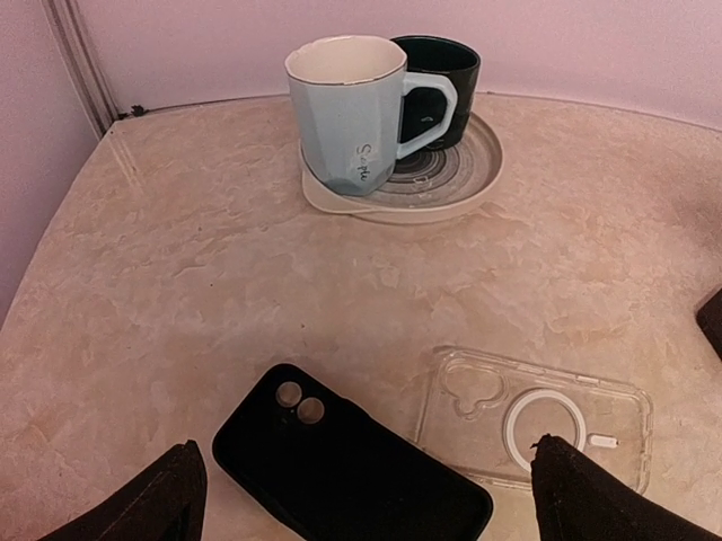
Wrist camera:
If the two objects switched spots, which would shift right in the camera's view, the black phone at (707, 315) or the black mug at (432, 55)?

the black mug

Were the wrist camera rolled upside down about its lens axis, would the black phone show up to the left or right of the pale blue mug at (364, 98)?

left

